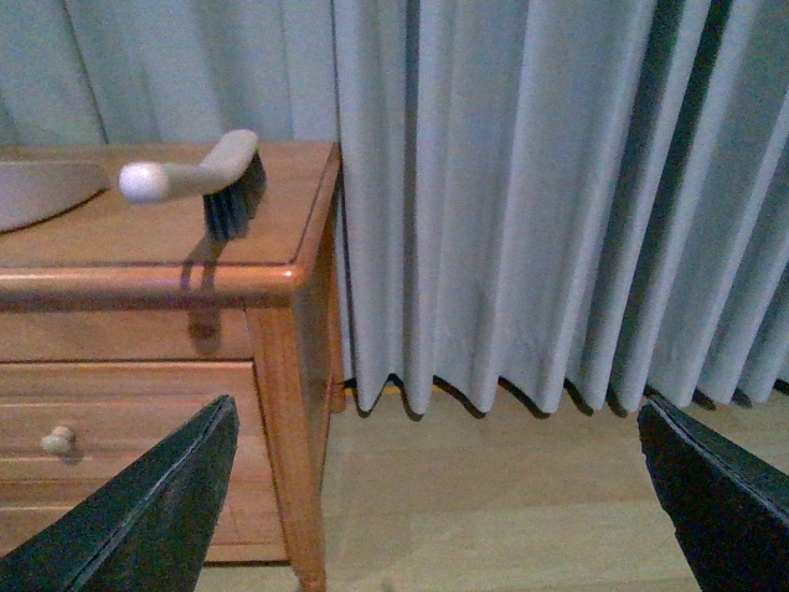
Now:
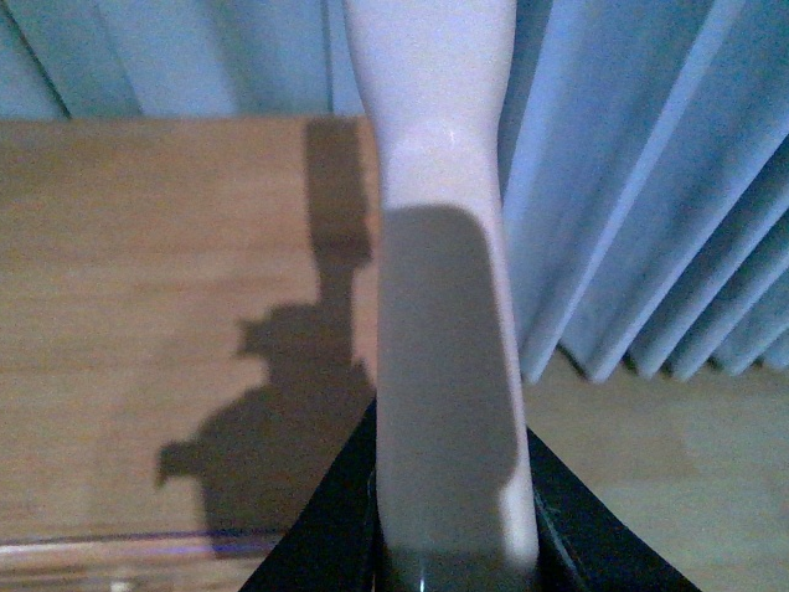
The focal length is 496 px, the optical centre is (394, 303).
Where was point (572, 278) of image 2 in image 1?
[494, 296]
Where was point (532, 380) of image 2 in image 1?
[487, 414]
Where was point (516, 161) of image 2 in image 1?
[424, 188]
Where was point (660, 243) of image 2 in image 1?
[560, 264]
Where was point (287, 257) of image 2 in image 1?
hidden
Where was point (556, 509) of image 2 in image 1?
on the gripper
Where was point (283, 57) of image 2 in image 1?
[262, 123]
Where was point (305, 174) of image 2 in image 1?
hidden
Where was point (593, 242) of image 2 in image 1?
[500, 258]
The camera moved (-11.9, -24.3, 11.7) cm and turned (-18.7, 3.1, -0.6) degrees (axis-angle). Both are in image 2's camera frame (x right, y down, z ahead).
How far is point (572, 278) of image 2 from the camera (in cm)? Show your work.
In image 1: (494, 296)
Lens distortion: small
With the camera's turn undone = (494, 296) rotated by (18.7, -3.1, 0.6) degrees = (472, 129)
Parallax in y = 129 - 278 = -149 px
Pixels from centre = 129 - 303 = -174 px
Depth = (focal length * move down - pixels from centre * move ahead) / parallax = (496 * (-24.3) - (-174) * 11.7) / (-149) = (-12052.8 - (-2035.8)) / (-149) = -10017 / (-149) = 67.2 cm
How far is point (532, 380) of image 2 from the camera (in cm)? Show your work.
In image 1: (487, 414)
Lens distortion: small
With the camera's turn undone = (487, 414) rotated by (18.7, -3.1, 0.6) degrees = (457, 251)
Parallax in y = 251 - 380 = -129 px
Pixels from centre = 251 - 303 = -52 px
Depth = (focal length * move down - pixels from centre * move ahead) / parallax = (496 * (-24.3) - (-52) * 11.7) / (-129) = (-12052.8 - (-608.4)) / (-129) = -11444.4 / (-129) = 88.7 cm
